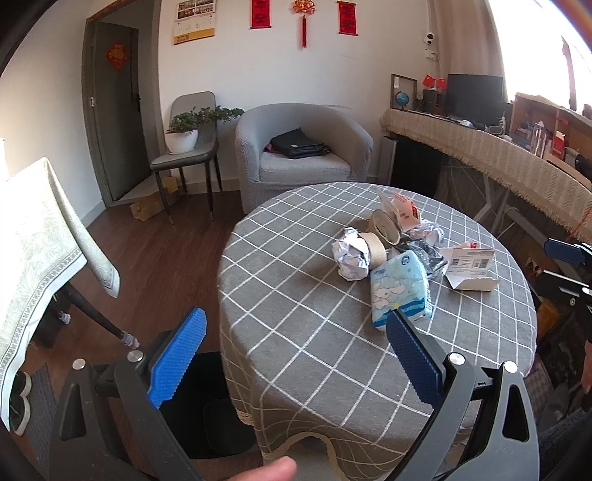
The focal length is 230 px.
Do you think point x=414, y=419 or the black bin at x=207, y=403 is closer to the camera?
point x=414, y=419
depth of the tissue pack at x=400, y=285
around 7.7 inches
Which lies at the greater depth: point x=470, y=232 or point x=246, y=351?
point x=470, y=232
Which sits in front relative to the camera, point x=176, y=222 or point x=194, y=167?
point x=176, y=222
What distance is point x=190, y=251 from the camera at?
around 44.1 inches
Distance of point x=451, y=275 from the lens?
around 9.5 inches
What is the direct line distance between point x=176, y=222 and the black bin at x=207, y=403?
around 46.1 inches
